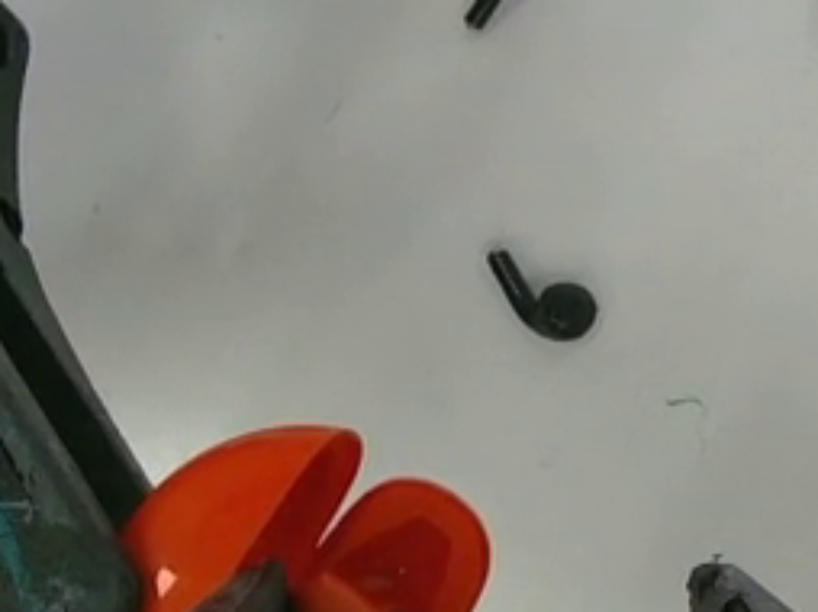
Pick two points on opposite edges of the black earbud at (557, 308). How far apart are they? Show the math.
True size ≈ 2.6 cm
Edges: (500, 282), (591, 324)
Size in the image = √((591 - 500)² + (324 - 282)²) = 100 px
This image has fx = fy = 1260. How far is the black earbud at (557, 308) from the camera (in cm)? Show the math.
Distance = focal length · true size / size in the image = 1260 · 2.6 / 100 = 32.8 cm
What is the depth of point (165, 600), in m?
0.14
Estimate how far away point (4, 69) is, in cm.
20.2
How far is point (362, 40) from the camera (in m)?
0.34
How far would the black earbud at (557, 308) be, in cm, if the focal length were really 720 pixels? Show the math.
Distance = focal length · true size / size in the image = 720 · 2.6 / 100 = 18.7 cm
